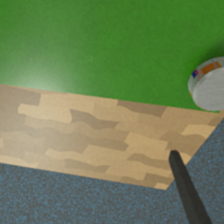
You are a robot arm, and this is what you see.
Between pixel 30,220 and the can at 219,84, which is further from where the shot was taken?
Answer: pixel 30,220
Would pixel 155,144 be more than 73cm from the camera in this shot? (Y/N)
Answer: N.
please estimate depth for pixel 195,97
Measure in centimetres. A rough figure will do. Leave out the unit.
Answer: 43
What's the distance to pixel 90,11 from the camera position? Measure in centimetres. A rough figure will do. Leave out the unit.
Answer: 36
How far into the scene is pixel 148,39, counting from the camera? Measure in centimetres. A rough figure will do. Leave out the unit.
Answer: 40
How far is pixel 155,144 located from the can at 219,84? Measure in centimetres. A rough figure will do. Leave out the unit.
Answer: 19
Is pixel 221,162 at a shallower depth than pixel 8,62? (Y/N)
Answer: N.
